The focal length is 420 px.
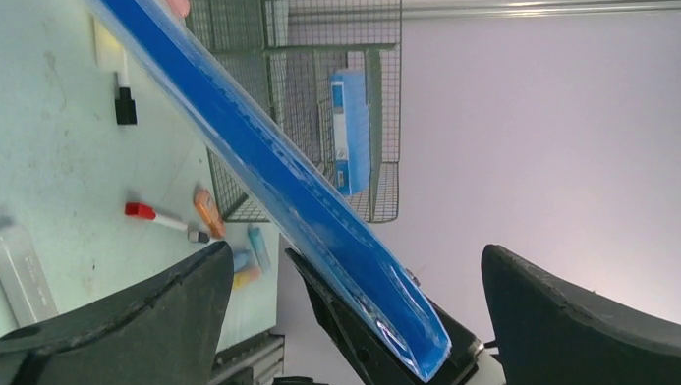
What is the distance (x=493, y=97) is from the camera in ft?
3.03

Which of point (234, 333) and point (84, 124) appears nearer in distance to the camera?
point (84, 124)

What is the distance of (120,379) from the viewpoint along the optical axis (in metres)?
0.08

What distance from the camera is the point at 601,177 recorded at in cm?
87.1

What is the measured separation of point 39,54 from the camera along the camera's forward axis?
307 millimetres

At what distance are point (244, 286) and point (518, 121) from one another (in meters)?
0.67

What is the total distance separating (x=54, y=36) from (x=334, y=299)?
27.9 cm

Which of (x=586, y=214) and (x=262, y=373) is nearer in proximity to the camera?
(x=262, y=373)

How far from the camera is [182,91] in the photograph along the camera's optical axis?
0.425 feet

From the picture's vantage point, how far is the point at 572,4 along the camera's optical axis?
909mm

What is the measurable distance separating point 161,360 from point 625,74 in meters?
1.08

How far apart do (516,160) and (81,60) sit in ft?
2.65

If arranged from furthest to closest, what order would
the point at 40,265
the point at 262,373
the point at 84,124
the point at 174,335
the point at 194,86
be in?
the point at 262,373
the point at 84,124
the point at 40,265
the point at 194,86
the point at 174,335

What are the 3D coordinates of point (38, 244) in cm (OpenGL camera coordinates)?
(-21.1, -3.6, -30.4)

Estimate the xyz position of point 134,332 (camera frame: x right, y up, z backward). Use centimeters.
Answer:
(-4.1, -2.8, -8.4)

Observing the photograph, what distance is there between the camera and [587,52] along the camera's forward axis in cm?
91.1

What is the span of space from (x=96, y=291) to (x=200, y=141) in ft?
0.78

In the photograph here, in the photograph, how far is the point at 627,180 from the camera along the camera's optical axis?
86.3cm

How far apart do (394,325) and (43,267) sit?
0.28 m

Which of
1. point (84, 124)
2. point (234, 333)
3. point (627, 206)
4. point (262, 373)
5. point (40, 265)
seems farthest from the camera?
point (627, 206)

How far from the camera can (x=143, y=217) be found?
407 mm

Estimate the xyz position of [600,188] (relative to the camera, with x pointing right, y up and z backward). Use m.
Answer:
(0.555, 0.009, -0.868)

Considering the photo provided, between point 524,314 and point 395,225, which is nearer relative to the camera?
point 524,314
